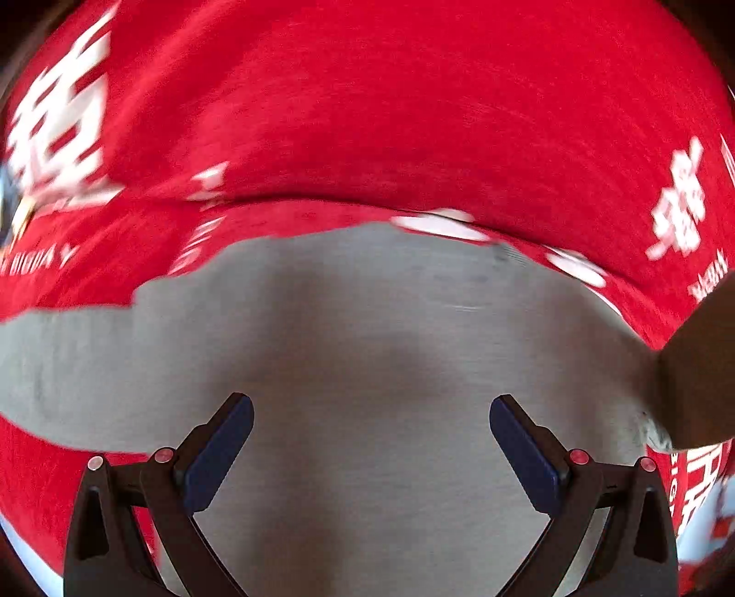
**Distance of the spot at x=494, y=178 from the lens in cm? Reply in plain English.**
It's about 21.4 cm away.

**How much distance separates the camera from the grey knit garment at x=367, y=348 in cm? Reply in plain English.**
About 18.7 cm from the camera.

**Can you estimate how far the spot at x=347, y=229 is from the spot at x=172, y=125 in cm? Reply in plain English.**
Somewhere around 20.3 cm.

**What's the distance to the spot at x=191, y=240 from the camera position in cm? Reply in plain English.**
I'd estimate 24.9 cm.

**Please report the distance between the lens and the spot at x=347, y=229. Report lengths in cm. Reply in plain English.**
23.5 cm or so.

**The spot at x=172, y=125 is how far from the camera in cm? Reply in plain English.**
The depth is 17.0 cm.

